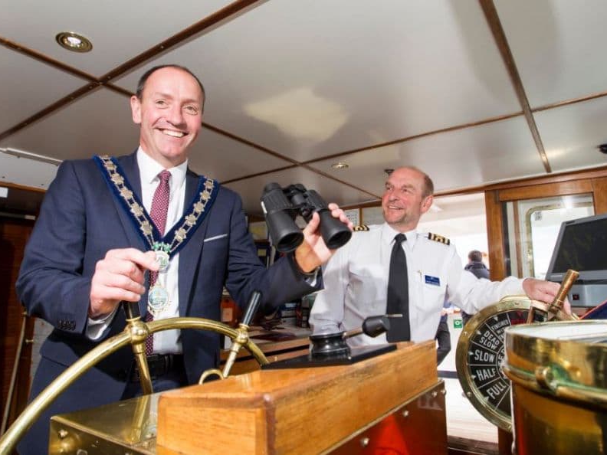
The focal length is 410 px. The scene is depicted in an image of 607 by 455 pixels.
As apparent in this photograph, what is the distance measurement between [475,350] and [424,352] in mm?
728

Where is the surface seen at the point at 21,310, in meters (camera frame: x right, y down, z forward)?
(-2.58, 0.76, 3.73)

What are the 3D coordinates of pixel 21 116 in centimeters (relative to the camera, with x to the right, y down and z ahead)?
(-172, -68, 250)

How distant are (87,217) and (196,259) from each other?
1.07ft

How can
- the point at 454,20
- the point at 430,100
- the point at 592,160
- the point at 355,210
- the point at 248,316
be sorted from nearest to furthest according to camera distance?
the point at 248,316 < the point at 454,20 < the point at 430,100 < the point at 592,160 < the point at 355,210

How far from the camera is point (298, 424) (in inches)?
16.5

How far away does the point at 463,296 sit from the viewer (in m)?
2.65

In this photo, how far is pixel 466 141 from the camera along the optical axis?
2.92m

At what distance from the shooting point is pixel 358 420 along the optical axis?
521mm

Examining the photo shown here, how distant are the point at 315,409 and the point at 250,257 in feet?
3.28

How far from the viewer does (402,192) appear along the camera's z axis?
268 centimetres

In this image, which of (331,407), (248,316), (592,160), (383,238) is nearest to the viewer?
(331,407)

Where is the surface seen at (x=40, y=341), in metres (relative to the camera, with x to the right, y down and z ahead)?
(-2.35, 1.02, 3.65)

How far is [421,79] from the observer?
205 cm

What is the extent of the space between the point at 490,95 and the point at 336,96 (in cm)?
83

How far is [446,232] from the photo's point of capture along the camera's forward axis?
7.02 metres

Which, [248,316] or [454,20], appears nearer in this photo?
[248,316]

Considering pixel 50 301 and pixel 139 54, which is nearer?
pixel 50 301

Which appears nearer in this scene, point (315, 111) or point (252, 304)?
point (252, 304)

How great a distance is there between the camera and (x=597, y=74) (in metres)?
2.02

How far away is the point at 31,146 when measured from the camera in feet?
9.98

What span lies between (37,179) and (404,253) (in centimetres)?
306

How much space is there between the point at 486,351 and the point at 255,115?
1795 mm
